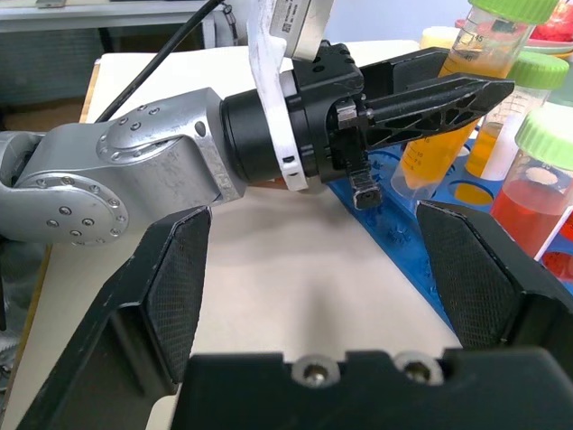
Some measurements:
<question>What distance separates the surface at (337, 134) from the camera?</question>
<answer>16.2 cm</answer>
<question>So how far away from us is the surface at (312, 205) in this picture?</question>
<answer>26.8 cm</answer>
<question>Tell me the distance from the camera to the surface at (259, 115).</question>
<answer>16.6 cm</answer>
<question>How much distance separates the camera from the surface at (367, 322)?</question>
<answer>19.3 cm</answer>
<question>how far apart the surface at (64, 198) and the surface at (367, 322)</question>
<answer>16.1 cm</answer>
